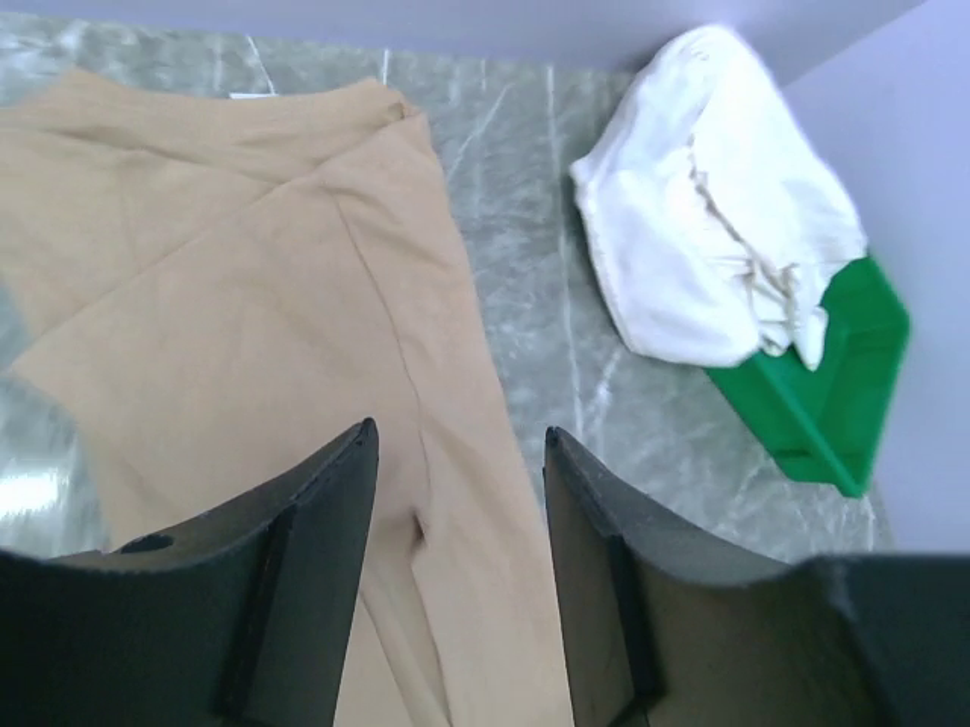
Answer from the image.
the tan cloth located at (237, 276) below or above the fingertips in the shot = Above
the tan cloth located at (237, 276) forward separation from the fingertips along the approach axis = 16.3 centimeters
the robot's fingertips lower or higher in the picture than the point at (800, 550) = Higher
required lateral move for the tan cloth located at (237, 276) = Left
